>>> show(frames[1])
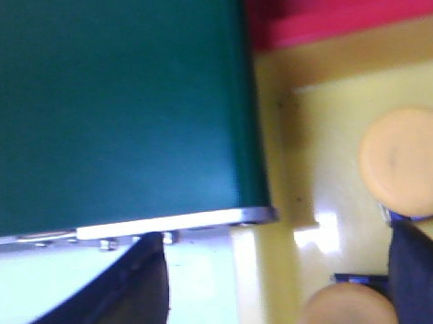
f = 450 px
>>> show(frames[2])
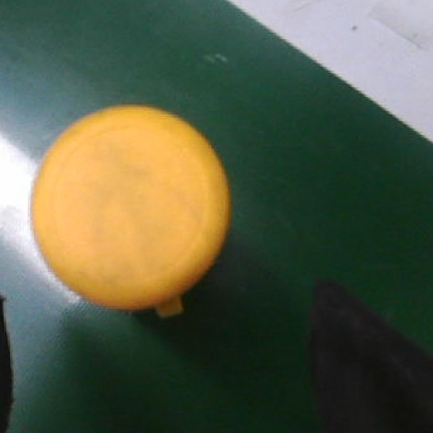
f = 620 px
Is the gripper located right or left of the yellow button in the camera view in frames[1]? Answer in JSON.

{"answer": "left"}

